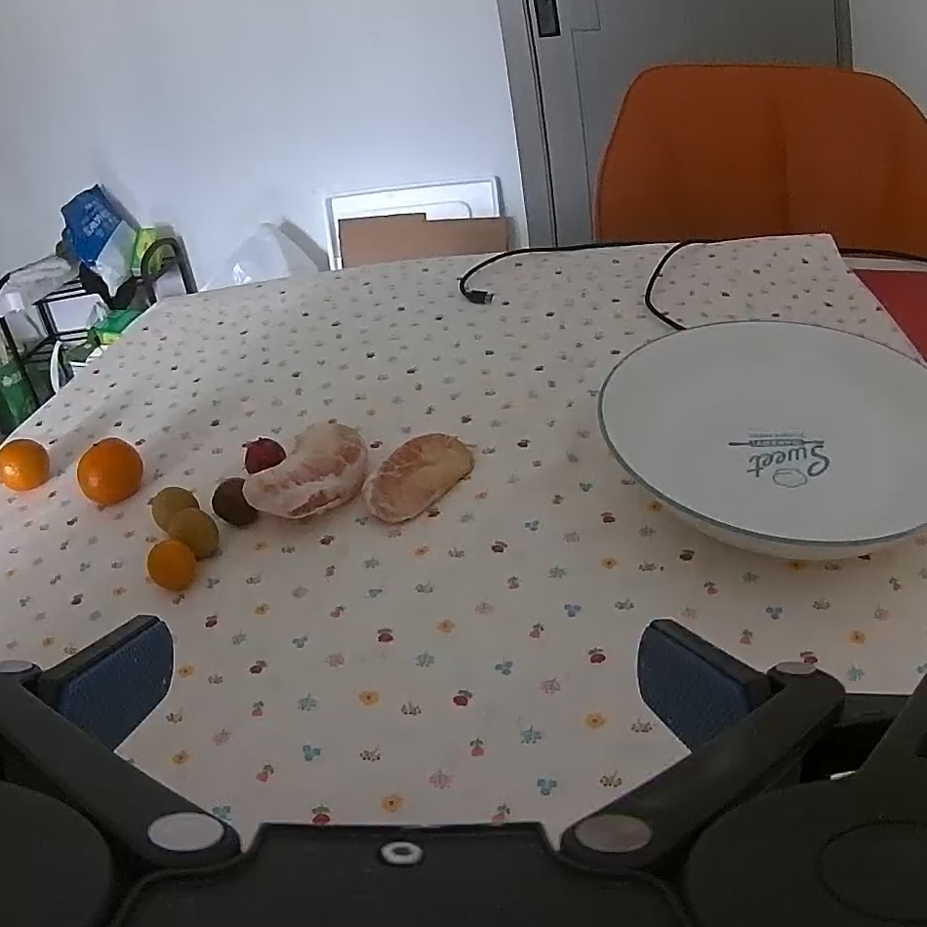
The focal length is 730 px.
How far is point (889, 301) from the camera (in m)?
0.496
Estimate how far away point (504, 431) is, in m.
0.426
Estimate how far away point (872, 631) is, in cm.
25.5
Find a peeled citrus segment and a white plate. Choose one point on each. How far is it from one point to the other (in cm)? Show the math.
Peeled citrus segment: pixel (426, 466), depth ≈ 38.9 cm
White plate: pixel (795, 440), depth ≈ 36.1 cm
Offset in the image plane ≈ 20.4 cm
Depth offset = 38.9 − 36.1 = 2.8 cm
Distance = √(offset in the image plane² + depth offset²) = √(20.4² + 2.8²) = 20.6 cm
